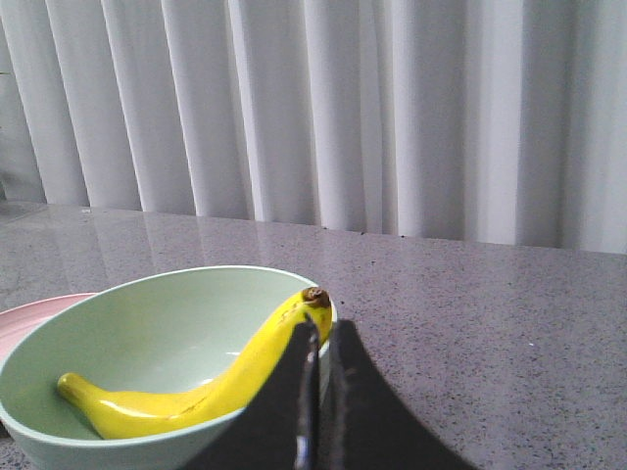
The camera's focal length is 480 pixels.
### From the camera's point of view, is pixel [243, 109] more than 330 mm away? (Y/N)
Y

### From the camera's point of view, is pixel [16, 216] more than 500 mm away? (Y/N)
Y

### From the camera's point of view, is pixel [70, 265] more than 500 mm away? (Y/N)
Y

### From the camera's point of view, is pixel [247, 308] more than 600 mm away? (Y/N)
N

### From the camera's point of view, is pixel [502, 258] more than 200 mm away? (Y/N)
Y

### From the camera's point of view, is pixel [313, 113] more than 1100 mm away? (Y/N)
N

### Q: distance between pixel [243, 109] and pixel [247, 308]?
497 mm

### From the camera, how far is pixel [545, 286]?
521 mm

